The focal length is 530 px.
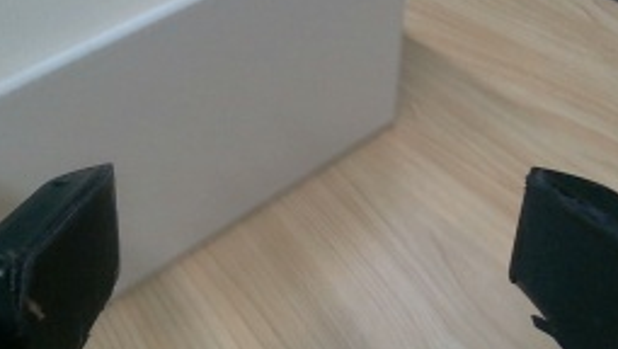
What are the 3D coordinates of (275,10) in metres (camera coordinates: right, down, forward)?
(-0.015, -0.068, 0.219)

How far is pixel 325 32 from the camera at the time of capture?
248 millimetres

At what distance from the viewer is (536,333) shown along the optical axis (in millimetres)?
253

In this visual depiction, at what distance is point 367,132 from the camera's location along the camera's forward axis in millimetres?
327

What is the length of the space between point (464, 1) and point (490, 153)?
0.520 feet

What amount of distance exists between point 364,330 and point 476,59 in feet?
0.705

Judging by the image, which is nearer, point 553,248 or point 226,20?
point 553,248

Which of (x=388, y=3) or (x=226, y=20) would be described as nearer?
(x=226, y=20)

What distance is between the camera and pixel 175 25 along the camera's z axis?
0.193 metres

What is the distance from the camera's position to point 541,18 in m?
0.400

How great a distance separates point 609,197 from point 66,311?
0.277 ft

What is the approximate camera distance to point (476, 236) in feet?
0.943

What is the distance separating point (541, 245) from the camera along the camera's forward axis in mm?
92

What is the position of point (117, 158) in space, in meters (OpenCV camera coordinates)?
(-0.081, -0.007, 0.216)

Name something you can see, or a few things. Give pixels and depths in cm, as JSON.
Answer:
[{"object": "white box", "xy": [151, 115], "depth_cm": 21.3}]

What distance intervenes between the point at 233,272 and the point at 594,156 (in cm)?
21.6

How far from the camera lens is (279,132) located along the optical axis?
0.897 ft

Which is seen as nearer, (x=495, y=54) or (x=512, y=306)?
(x=512, y=306)
